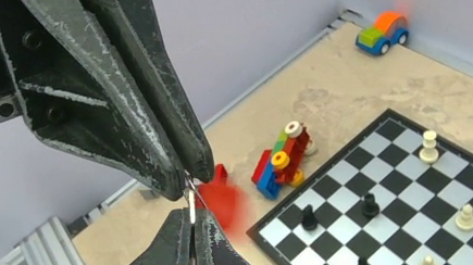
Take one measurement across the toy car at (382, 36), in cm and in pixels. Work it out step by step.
Real size ~ 9.3 cm
Edges: (366, 51), (405, 18)
Size in the image = sqrt((405 - 366)**2 + (51 - 18)**2) = 51 px
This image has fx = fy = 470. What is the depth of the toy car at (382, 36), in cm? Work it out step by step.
Distance = focal length * real size / size in the image = 470 * 9.3 / 51 = 85.7 cm
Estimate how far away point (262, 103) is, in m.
0.913
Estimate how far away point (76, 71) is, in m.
0.169
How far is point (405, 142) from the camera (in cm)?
72.7
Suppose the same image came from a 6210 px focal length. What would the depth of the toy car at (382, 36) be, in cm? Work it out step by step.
Distance = focal length * real size / size in the image = 6210 * 9.3 / 51 = 1132.4 cm
